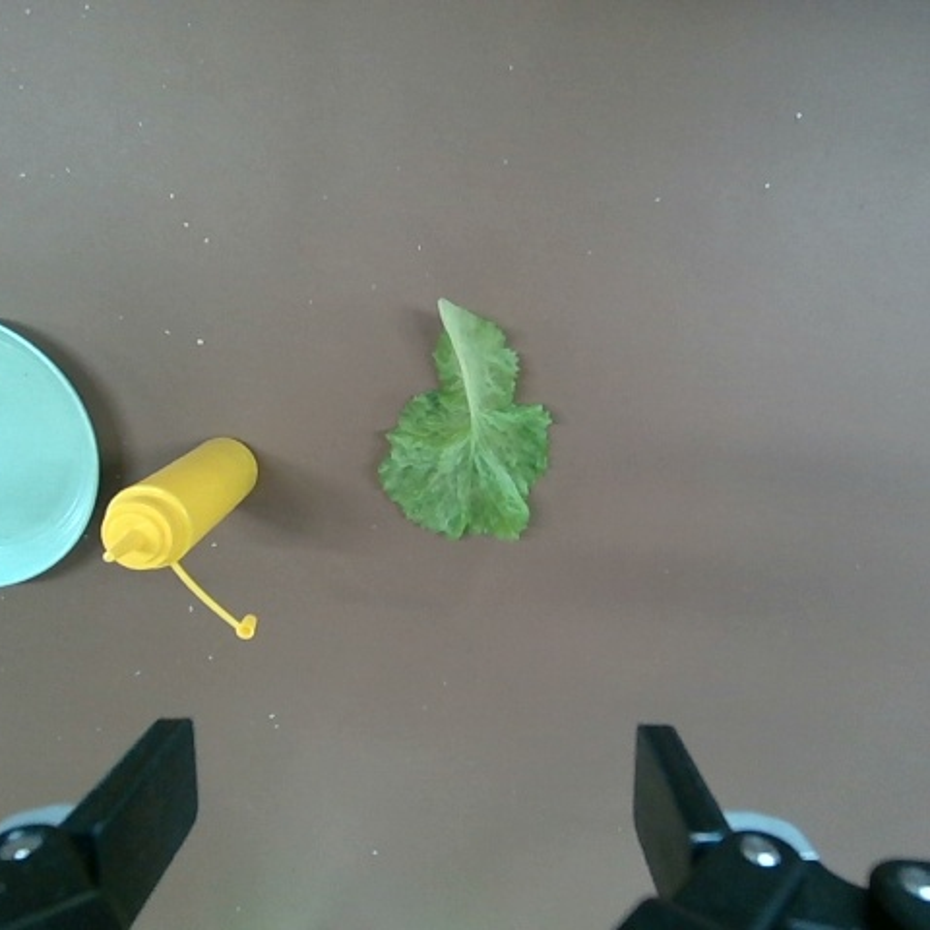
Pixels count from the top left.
A sideways reach starts at the green lettuce leaf and ends at the yellow squeeze bottle at 163,514. Which image direction is that, right or left?

left

If the green lettuce leaf slid into the yellow squeeze bottle at 163,514, which way would the yellow squeeze bottle at 163,514 get knocked from the camera's view, left or right?

left

